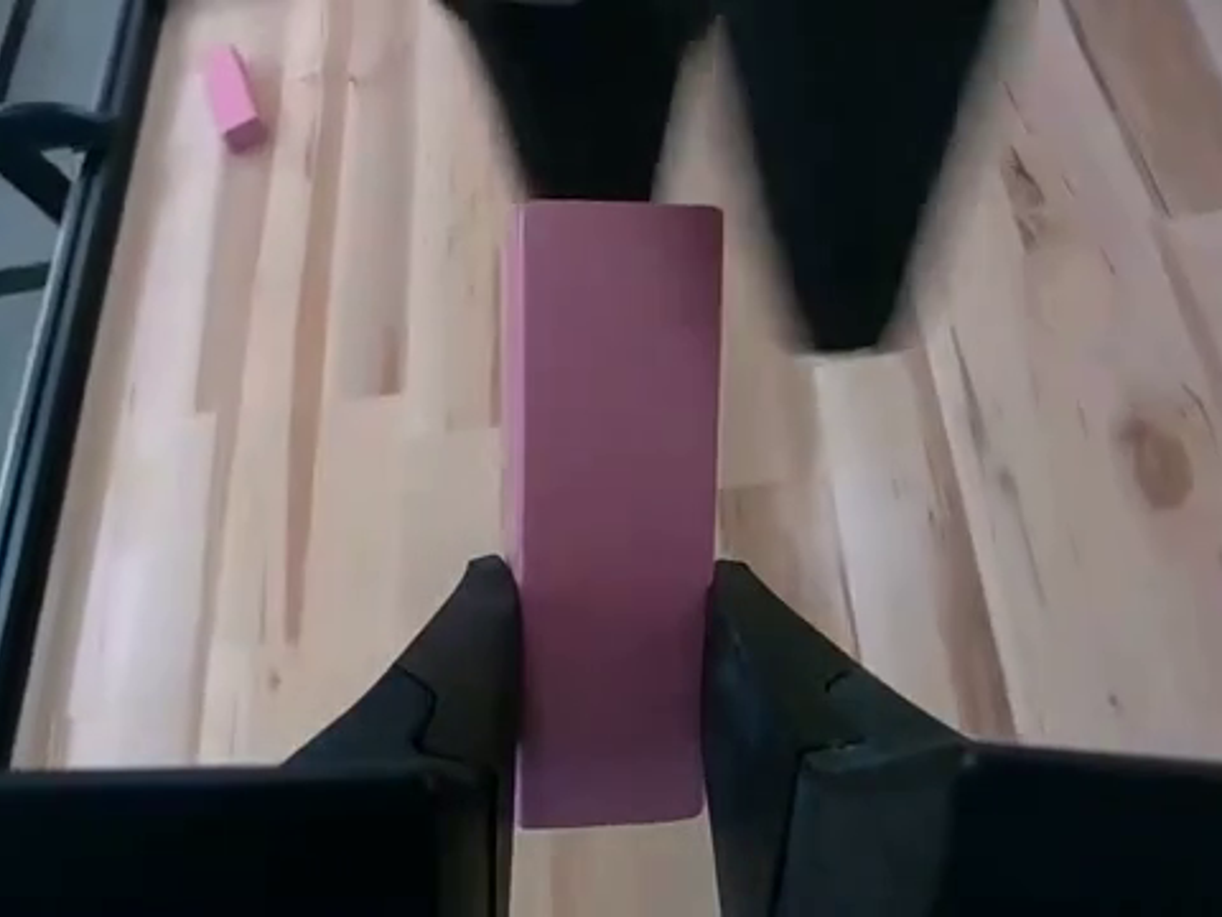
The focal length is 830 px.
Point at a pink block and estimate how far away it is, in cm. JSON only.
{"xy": [614, 266], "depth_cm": 9.3}
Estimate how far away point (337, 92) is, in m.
0.476
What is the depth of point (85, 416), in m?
0.431
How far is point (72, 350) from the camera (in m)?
0.439
